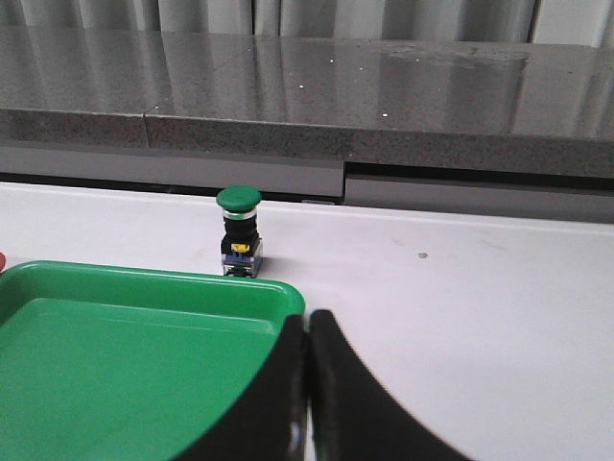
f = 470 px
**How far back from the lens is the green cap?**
Maybe 399 millimetres.

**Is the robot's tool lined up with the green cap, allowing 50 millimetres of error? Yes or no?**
no

